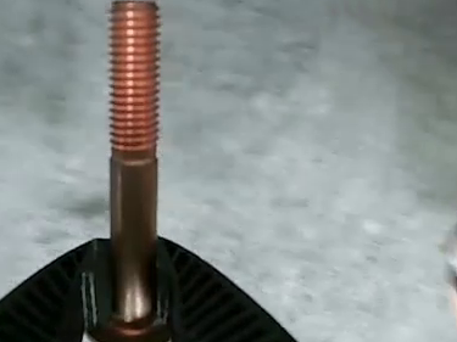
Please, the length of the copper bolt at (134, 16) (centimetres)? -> 6.8 cm.
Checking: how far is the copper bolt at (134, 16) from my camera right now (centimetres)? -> 10.6 cm.
